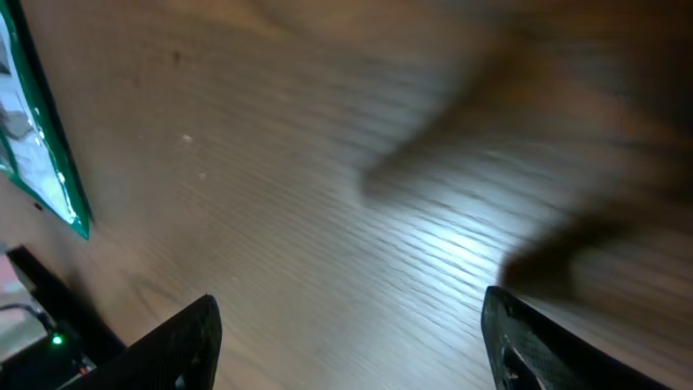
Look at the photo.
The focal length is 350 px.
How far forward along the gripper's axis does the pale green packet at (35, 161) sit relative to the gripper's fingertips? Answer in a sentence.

The along-axis distance from the fingertips to the pale green packet at (35, 161) works out to 16.2 centimetres.

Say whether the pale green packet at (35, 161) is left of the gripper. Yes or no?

Yes

